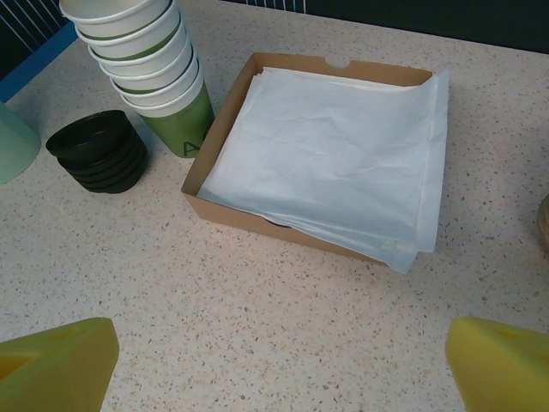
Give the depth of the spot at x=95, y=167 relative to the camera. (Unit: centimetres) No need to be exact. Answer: About 36 cm
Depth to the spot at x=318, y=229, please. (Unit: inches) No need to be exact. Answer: About 11 in
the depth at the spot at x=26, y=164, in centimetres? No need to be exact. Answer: About 46 cm
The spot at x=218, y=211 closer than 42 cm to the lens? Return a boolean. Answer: True
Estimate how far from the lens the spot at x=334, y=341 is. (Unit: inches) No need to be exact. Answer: About 12 in
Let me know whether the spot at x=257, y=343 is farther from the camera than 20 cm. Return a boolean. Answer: True
